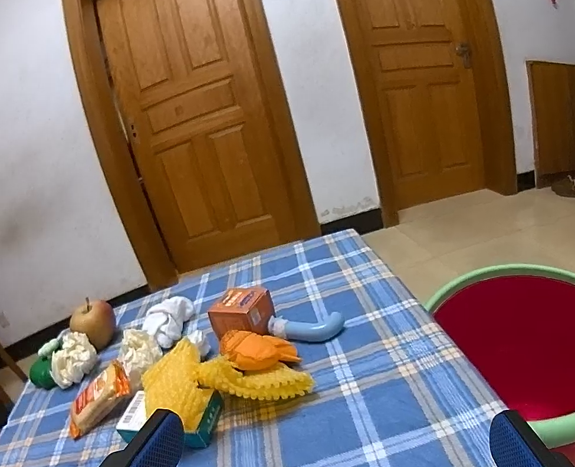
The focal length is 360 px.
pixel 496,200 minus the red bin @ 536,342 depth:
1.6 metres
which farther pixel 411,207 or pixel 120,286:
pixel 411,207
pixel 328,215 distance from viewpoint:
2.0 metres
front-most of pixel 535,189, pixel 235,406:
pixel 235,406
